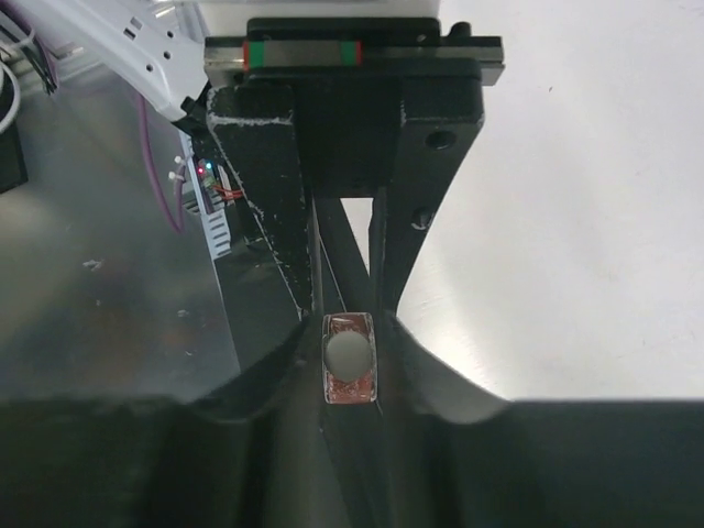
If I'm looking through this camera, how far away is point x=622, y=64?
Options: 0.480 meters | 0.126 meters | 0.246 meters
0.480 meters
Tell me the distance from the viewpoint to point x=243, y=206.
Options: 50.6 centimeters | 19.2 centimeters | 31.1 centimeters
50.6 centimeters
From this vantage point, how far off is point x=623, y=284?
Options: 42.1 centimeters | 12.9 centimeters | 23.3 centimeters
42.1 centimeters
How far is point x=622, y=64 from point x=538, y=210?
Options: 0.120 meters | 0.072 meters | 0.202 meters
0.202 meters
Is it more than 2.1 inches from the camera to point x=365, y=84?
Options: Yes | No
Yes
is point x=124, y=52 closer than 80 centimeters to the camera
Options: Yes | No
Yes
